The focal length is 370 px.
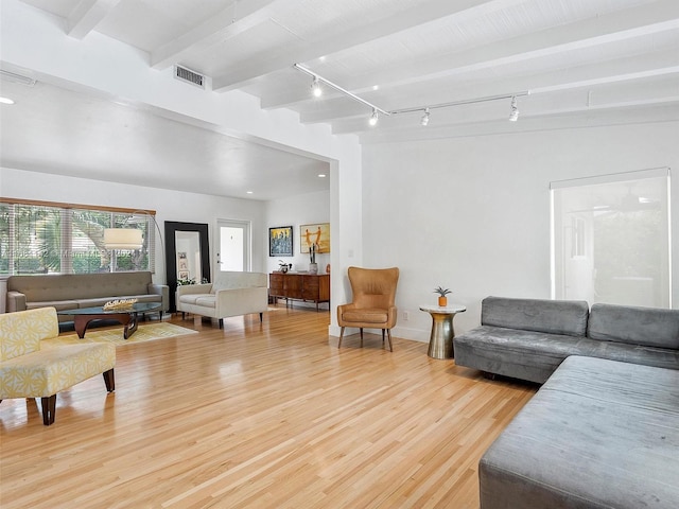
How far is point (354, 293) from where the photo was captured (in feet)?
16.3

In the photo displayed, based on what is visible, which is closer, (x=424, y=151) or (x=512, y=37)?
(x=512, y=37)

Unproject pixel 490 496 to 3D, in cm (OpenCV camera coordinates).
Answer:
(56, 91, 138)

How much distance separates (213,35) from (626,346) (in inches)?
153

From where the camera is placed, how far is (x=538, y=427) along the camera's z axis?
162 cm

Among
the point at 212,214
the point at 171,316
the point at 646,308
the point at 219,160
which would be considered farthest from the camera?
the point at 212,214

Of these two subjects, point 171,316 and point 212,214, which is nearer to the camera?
point 171,316

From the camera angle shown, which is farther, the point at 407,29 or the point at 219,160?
the point at 219,160

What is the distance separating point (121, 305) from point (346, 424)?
4.13 meters

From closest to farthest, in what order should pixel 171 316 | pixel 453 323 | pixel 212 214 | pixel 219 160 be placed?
pixel 453 323, pixel 219 160, pixel 171 316, pixel 212 214

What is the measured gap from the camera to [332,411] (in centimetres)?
271

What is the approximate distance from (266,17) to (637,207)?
3575mm

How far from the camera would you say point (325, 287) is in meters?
7.55

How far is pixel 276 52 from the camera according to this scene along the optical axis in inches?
114

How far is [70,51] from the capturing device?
2.55 m

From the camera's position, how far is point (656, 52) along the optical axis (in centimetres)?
277

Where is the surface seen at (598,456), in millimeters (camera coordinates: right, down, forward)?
(970, 756, 1382)

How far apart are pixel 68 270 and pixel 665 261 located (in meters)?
8.33

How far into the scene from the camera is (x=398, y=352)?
433cm

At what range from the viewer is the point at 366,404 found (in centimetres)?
284

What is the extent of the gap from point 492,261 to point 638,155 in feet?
5.44

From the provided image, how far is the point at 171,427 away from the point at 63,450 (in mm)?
595

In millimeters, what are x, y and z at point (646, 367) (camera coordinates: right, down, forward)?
(2023, 744, 2434)
